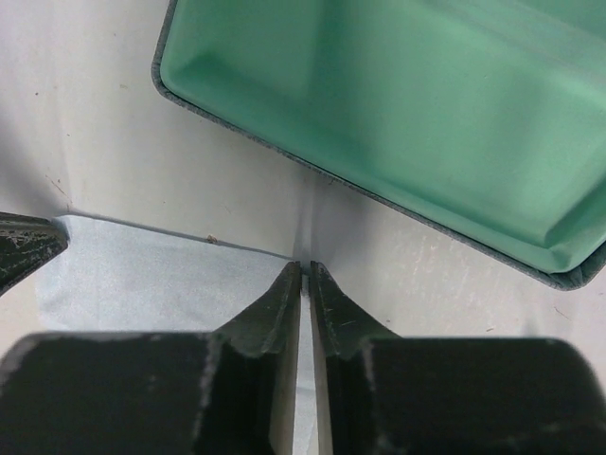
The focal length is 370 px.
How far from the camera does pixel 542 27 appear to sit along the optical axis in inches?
4.56

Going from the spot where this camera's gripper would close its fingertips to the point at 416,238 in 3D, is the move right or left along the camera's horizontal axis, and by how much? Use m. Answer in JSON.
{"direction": "right", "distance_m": 0.043}

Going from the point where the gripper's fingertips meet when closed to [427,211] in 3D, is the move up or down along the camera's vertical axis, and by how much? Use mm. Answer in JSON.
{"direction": "up", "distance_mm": 23}

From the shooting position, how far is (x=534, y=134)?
0.124 m

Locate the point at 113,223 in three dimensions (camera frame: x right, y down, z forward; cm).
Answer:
(-8.4, -0.3, 15.9)

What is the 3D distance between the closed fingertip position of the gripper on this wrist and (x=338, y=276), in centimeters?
1.4

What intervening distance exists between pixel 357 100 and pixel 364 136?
13mm

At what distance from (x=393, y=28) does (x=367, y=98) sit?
23 mm

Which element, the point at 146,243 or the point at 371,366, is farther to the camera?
the point at 146,243

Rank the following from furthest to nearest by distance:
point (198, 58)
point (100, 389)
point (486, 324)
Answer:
1. point (486, 324)
2. point (198, 58)
3. point (100, 389)

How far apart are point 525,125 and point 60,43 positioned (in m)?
0.172

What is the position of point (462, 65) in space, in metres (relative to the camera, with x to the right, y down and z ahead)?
(0.051, -0.054, 0.122)

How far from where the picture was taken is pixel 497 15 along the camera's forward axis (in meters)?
0.117

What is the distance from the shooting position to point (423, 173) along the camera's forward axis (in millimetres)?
134

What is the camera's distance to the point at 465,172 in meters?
0.131

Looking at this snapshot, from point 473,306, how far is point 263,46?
127 millimetres

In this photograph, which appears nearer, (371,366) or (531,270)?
(371,366)

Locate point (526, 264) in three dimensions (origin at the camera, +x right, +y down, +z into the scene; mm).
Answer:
(77, 12, 129)

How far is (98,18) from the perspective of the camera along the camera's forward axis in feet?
0.440

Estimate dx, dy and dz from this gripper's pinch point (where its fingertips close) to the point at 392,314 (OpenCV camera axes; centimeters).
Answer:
(3.7, 1.8, 0.4)

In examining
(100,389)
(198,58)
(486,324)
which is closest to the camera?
(100,389)

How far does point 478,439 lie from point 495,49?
12.6 cm

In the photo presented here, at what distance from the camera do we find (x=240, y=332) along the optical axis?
81mm

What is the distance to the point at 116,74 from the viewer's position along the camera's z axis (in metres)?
0.140

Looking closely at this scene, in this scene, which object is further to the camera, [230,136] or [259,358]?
[230,136]

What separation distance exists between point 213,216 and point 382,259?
0.070 metres

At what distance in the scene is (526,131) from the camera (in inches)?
4.90
